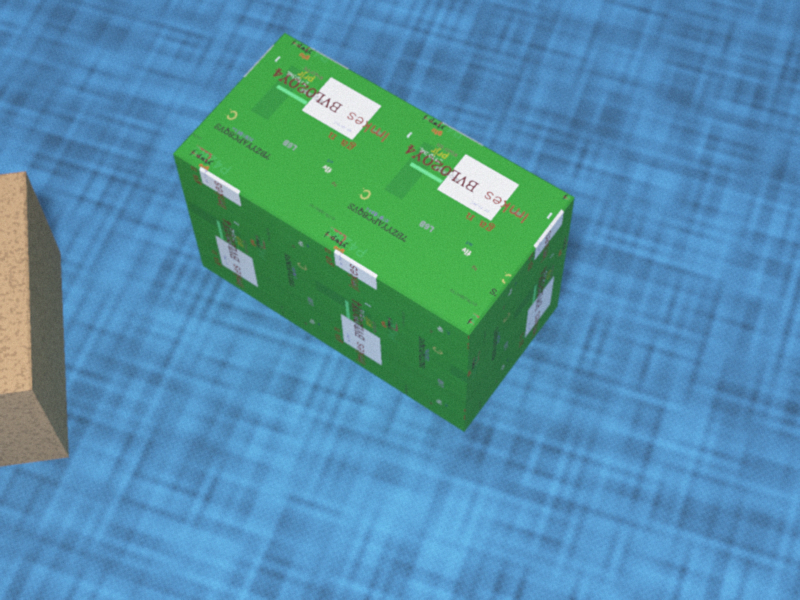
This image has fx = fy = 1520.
Question: how far away is the box near (x=375, y=227) from the camera in this shot
I need it in inches.
Answer: 19.3in

Question: Judging from the image, how far is point (x=489, y=245) from the box near (x=375, y=227)? I need it in inches.
Answer: 1.5in

Question: Depth reading at point (x=503, y=400)? I need it in inches.
Answer: 21.5in

Question: So how far away from us is point (x=635, y=527) in this picture? I need it in inches.
Answer: 20.6in

Question: Range to point (x=499, y=297)? I need it in inches.
Answer: 18.9in

Question: What's the distance from my viewpoint to point (x=531, y=291)? I need it in inches.
Answer: 20.2in

Question: what depth is point (x=764, y=489) at
I need it in inches.
Answer: 20.8in

